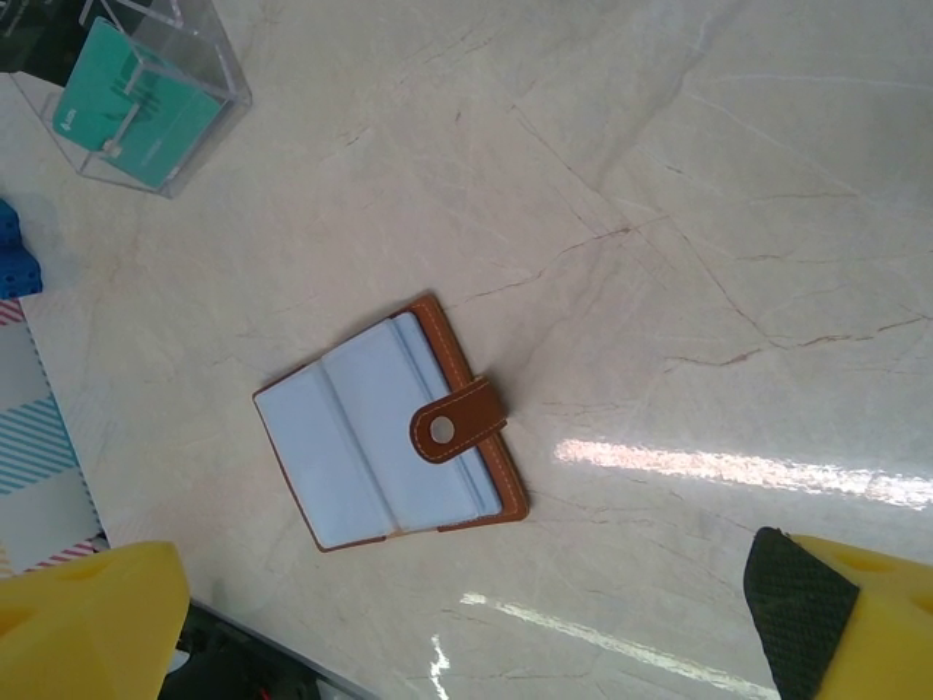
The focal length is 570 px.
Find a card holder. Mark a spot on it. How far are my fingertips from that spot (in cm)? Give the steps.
Where the fingertips would meet: pixel (468, 568), depth ≈ 9.3 cm
Card holder: pixel (371, 470), depth ≈ 28.7 cm
Forward = object depth − fingertip depth = 28.7 − 9.3 = 19.4 cm
Right of the fingertips ≈ -4.6 cm
Down from the fingertips ≈ 2.4 cm
Straight-line distance = √(forward² + right² + down²) = √(19.4² + (-4.6)² + 2.4²) = 20.1 cm
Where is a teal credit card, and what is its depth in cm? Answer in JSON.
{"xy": [177, 110], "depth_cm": 27.5}
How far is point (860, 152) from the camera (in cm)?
14.4
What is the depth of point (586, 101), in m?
0.181
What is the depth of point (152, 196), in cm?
35.5
